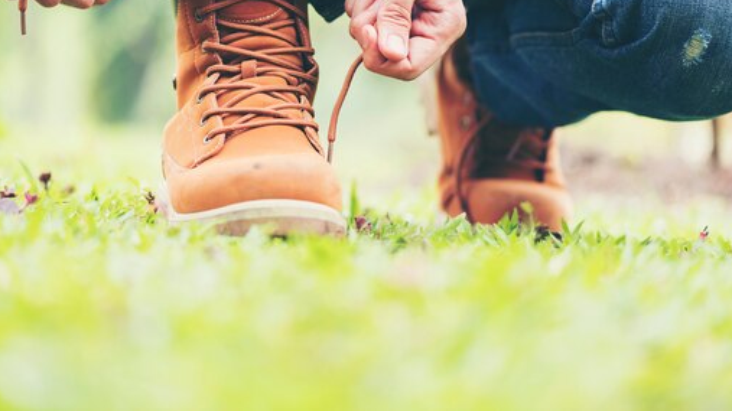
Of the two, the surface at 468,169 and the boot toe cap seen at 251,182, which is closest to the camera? boot toe cap seen at 251,182
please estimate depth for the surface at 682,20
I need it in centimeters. 92.0
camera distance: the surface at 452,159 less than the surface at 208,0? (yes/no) no
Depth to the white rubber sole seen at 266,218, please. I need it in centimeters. 80.9
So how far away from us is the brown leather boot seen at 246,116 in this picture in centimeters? 85.1
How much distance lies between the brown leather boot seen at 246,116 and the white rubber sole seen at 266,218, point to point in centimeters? 7.6
